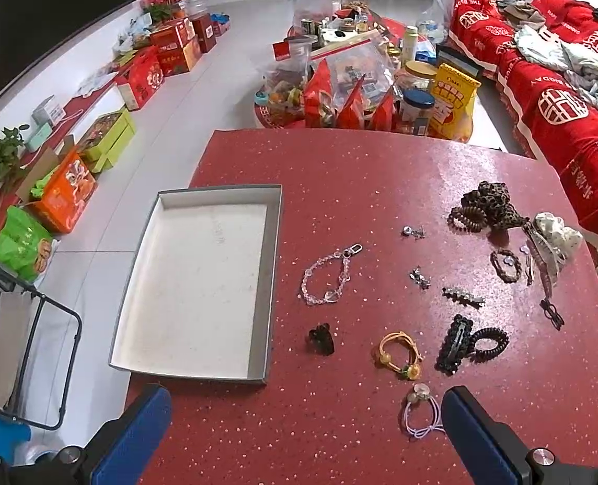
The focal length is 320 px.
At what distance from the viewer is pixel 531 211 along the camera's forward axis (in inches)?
19.19

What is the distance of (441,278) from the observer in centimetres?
41.8

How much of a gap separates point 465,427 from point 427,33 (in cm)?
312.3

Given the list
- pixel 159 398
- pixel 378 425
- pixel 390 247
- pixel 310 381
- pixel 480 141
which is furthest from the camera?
pixel 480 141

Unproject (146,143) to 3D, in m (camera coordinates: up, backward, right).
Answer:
(0.590, -1.640, -0.856)

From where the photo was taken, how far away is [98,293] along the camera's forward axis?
1.089 metres

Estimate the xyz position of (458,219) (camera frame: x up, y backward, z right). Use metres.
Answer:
(0.043, -0.463, 0.248)

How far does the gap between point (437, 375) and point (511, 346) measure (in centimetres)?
12.3

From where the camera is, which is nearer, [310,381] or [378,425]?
[378,425]

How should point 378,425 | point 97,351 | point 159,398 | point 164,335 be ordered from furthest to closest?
point 97,351
point 164,335
point 378,425
point 159,398

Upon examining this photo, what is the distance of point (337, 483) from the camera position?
0.276 metres

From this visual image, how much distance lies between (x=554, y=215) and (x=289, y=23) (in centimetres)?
322.3

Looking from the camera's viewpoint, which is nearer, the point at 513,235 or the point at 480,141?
the point at 513,235

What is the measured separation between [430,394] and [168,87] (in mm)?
2485

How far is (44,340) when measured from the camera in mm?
984

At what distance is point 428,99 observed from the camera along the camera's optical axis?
0.802m

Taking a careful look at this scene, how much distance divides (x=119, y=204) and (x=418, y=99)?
4.322ft

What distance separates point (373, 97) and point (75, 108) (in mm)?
1745

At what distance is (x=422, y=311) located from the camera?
391 millimetres

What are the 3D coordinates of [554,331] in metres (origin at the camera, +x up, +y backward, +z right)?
(-0.114, -0.354, 0.380)

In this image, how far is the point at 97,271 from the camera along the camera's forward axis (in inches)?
45.33

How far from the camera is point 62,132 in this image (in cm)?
135.5

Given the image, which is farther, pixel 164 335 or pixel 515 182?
pixel 515 182
